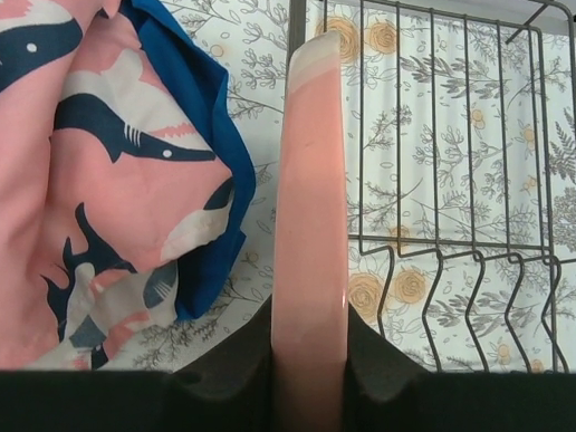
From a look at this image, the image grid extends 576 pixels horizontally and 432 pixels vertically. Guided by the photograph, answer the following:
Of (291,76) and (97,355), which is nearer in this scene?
(291,76)

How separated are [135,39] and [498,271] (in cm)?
32.4

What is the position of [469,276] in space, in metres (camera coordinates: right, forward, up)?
(0.150, 0.353, -0.050)

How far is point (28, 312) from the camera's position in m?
0.200

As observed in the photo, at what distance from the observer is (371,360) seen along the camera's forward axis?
0.273 ft

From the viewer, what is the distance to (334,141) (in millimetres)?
105

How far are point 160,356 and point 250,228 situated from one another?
0.341 ft

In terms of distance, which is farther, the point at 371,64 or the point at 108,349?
the point at 371,64

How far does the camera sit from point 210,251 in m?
0.262

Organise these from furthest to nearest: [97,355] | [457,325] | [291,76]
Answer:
1. [457,325]
2. [97,355]
3. [291,76]

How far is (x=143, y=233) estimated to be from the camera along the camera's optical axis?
0.218m

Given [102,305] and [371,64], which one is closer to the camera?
[102,305]

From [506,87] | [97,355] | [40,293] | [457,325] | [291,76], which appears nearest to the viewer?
[291,76]

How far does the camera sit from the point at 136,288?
0.255m

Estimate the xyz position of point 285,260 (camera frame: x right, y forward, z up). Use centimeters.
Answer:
(-0.1, 9.3, -1.0)

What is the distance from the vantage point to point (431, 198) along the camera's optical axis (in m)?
0.353

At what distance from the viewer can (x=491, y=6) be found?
383 mm

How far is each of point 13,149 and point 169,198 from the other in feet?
0.219

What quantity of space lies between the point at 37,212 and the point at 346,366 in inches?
6.98

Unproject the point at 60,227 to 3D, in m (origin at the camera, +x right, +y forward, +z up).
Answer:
(-0.118, 0.234, -0.006)

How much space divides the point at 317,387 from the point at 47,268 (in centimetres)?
18.4

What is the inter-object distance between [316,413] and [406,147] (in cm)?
29.9

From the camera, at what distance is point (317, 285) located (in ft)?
0.296
